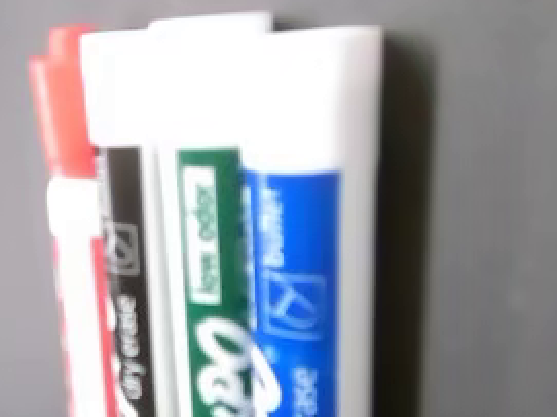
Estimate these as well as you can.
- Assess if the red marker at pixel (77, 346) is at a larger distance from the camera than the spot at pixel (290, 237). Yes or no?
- Yes
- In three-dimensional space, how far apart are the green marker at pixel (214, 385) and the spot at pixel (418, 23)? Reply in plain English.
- Estimated: 5.9 centimeters.
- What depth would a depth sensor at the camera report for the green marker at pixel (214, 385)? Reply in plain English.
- 10.9 centimeters or so.
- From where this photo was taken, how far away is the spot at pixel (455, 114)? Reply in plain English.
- About 8.6 centimeters.
